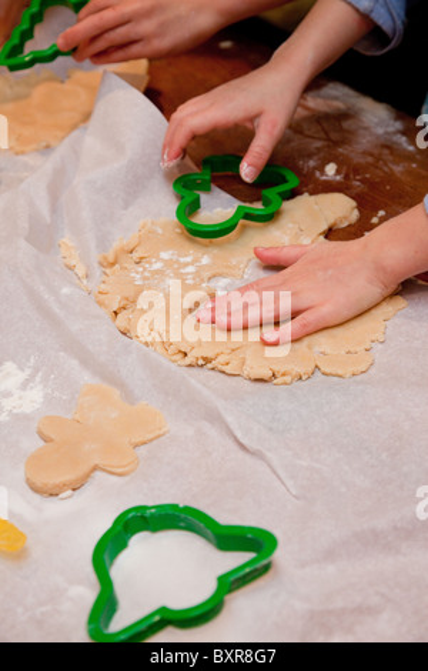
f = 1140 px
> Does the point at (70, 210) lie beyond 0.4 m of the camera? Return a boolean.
True
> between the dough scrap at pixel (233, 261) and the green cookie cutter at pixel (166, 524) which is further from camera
The dough scrap.
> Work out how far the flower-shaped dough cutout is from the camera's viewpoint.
0.695 m.
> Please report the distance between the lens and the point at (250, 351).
0.741 m.
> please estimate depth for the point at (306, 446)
0.686 m.
